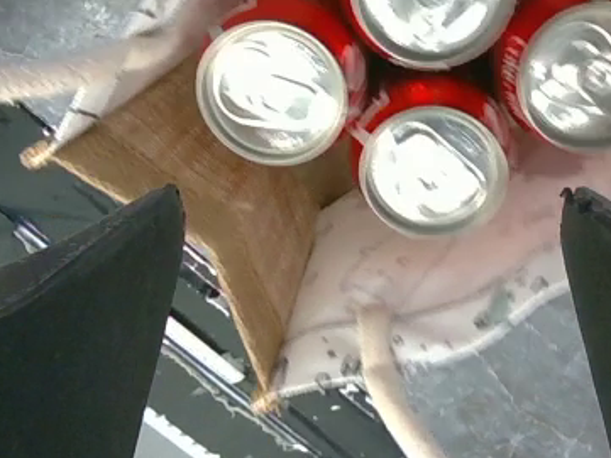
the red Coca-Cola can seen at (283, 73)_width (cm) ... 6.3
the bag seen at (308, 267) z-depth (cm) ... 30.0
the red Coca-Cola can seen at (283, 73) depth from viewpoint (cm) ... 23.4
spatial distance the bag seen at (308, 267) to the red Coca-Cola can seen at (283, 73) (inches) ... 4.1
